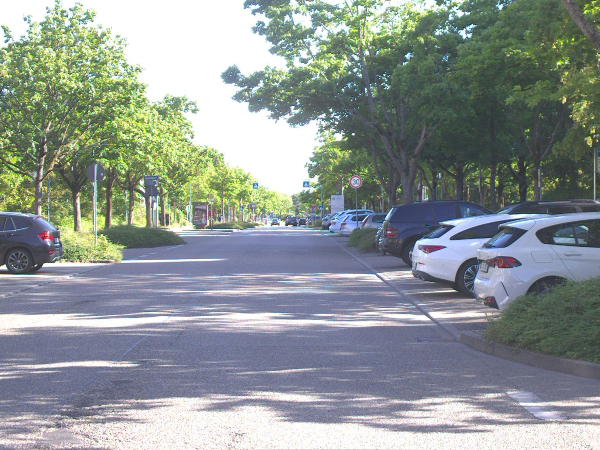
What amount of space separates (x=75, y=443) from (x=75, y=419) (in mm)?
983

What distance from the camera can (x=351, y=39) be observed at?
49.9 metres

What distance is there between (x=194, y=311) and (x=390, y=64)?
109ft

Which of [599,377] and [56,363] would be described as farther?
[56,363]

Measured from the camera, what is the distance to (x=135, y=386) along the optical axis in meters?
11.3

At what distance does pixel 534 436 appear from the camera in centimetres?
890

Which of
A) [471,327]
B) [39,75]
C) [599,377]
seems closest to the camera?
[599,377]

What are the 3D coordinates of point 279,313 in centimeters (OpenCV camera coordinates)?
(-32, 137, 2001)

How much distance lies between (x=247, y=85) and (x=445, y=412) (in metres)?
39.0

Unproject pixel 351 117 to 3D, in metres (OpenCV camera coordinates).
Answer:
(2.32, -4.75, 57.22)

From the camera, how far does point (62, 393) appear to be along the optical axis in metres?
10.9

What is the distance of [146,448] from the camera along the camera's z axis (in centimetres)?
846

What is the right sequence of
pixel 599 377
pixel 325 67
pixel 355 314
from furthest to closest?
1. pixel 325 67
2. pixel 355 314
3. pixel 599 377

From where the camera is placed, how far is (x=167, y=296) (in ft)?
78.6

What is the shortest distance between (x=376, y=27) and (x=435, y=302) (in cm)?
2898

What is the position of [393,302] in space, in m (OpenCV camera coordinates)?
(1.66, 1.35, 22.73)

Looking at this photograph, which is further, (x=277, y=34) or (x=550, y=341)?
(x=277, y=34)

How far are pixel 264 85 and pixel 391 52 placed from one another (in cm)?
610

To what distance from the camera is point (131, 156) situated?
7418 centimetres

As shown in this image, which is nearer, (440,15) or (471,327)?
(471,327)

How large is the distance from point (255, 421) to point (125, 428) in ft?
3.20

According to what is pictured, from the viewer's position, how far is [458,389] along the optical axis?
11.5 meters

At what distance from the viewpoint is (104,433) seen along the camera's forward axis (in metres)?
8.96
